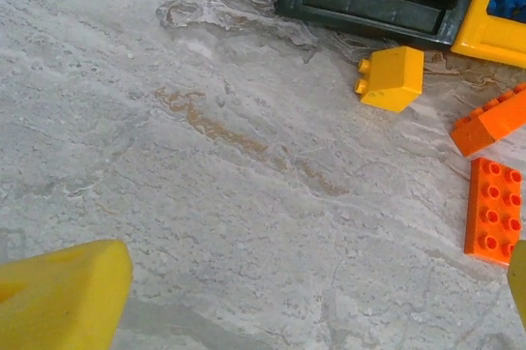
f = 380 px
Q1. What side-to-side motion aligns the claw with the yellow lego (mm)? A rough figure will do.
A1. 45 millimetres to the right.

Q2. what's the forward distance to the yellow lego from the fingertips along the approach axis
Report lengths in mm. A rough figure will do.
A2. 153 millimetres.

